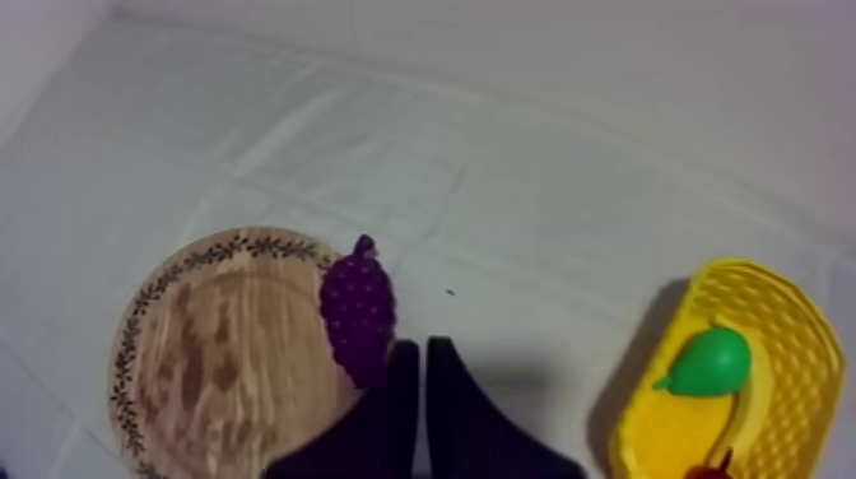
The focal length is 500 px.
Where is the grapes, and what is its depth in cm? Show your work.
Pixel: (358, 312)
Endpoints: (326, 324), (396, 302)
Size in pixels = √((396 − 326)² + (324 − 302)²) = 73 px
Real size ≈ 6.0 cm
Distance = focal length × real size / size in pixels = 500 × 6.0 / 73 = 41.1 cm
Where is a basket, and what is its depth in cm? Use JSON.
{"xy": [777, 319], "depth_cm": 37.2}
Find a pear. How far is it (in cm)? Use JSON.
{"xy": [707, 364], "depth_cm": 36.4}
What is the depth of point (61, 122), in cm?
58.2
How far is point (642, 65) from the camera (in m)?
0.463
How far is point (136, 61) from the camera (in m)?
0.624
